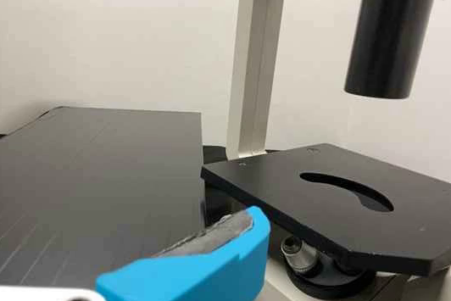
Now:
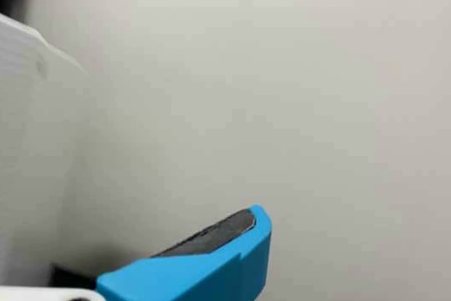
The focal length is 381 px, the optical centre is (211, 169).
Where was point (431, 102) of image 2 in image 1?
out of view
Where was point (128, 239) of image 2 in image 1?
[53, 93]
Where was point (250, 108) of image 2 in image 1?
out of view
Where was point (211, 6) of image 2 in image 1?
out of view
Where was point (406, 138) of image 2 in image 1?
out of view
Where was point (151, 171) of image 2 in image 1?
[55, 22]
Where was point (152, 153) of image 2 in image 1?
[50, 2]
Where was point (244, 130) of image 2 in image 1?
out of view
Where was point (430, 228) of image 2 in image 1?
[304, 20]
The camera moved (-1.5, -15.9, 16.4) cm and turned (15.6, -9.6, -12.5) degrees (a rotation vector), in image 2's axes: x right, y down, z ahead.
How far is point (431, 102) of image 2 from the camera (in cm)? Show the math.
In image 1: out of view, so can't triangulate
Depth ≈ 80.7 cm
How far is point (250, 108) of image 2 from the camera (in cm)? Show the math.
In image 1: out of view, so can't triangulate
Depth ≈ 89.4 cm
